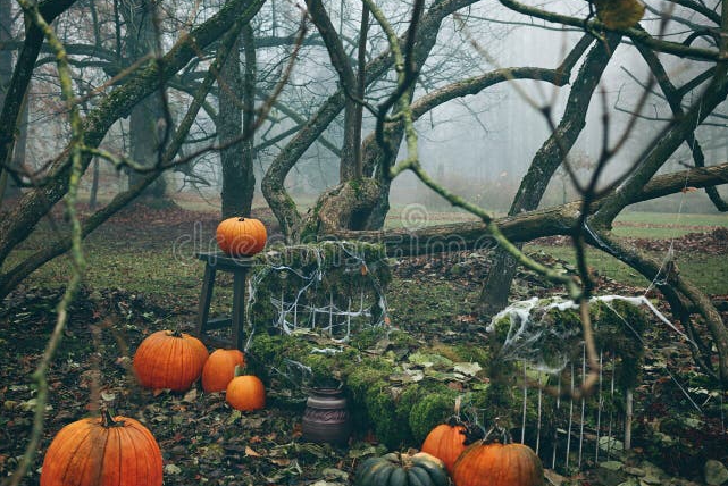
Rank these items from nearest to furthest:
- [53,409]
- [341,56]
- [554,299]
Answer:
1. [554,299]
2. [53,409]
3. [341,56]

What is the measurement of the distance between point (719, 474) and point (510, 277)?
508 centimetres

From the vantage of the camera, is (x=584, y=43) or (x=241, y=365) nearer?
(x=241, y=365)

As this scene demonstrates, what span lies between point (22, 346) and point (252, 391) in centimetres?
260

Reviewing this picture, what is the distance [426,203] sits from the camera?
106ft

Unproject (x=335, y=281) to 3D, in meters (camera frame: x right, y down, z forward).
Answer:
(-0.30, 0.40, 6.89)

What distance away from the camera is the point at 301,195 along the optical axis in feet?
138

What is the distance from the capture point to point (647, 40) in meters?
3.29

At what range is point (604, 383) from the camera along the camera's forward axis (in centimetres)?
490

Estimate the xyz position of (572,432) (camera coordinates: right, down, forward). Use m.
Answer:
(1.53, 1.38, 4.83)

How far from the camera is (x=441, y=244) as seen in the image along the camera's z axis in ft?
28.7

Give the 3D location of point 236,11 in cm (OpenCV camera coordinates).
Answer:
(-145, -263, 732)

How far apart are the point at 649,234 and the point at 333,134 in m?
16.5

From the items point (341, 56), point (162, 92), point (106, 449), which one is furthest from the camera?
point (341, 56)

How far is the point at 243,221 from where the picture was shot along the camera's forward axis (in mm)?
7640

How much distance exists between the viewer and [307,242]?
8318mm

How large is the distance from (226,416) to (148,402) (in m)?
0.85

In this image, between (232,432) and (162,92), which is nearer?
(162,92)

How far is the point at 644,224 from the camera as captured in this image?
78.1ft

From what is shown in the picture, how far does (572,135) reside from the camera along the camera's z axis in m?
8.57

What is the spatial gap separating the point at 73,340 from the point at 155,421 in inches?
81.2

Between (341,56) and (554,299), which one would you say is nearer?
(554,299)

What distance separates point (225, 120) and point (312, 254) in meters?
7.87
